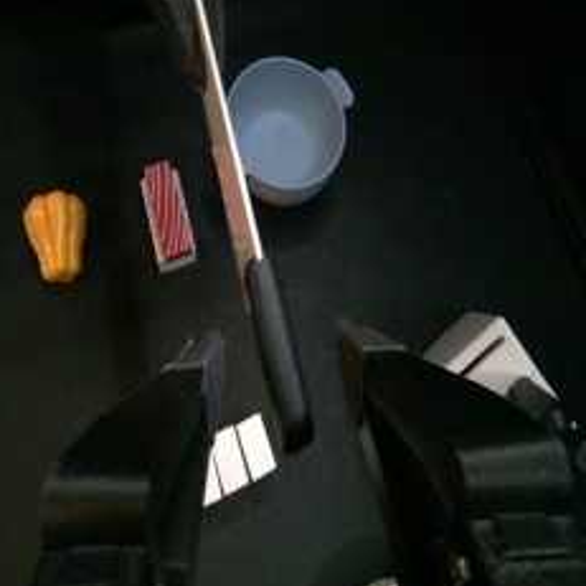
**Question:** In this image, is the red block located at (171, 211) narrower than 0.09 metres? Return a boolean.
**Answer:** True

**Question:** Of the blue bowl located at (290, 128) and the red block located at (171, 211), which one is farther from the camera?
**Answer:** the blue bowl

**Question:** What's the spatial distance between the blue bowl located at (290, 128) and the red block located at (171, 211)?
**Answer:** It comes to 0.184 metres.

